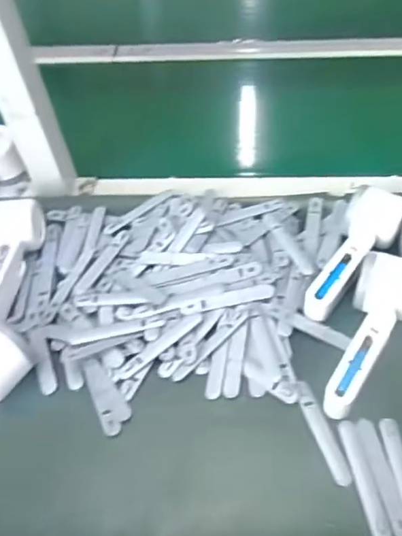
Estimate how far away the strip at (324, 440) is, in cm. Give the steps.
Endpoints: (298, 381), (347, 486)
True span ~ 10.1 cm
Span in pixels = sqrt((347 - 298)**2 + (486 - 381)**2) = 116 px
Focal length ~ 520 px
Distance from the camera = focal length * true span / span in pixels = 520 * 10.1 / 116 = 45.3 cm
